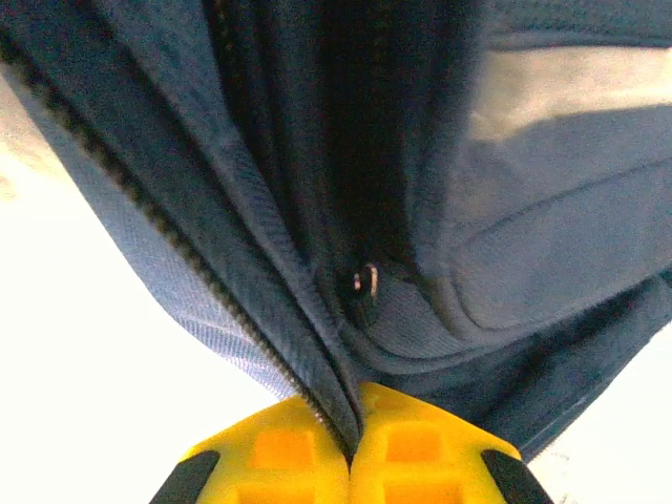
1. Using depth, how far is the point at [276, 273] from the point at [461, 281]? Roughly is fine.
47 mm
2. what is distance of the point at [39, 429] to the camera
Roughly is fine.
124 mm
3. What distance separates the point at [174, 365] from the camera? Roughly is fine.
143 mm
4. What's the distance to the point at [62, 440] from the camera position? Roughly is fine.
130 mm
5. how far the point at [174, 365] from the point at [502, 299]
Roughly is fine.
110 mm
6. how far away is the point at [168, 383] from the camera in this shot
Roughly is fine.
145 mm
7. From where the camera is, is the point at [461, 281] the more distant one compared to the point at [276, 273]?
Yes
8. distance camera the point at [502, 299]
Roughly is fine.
104 mm
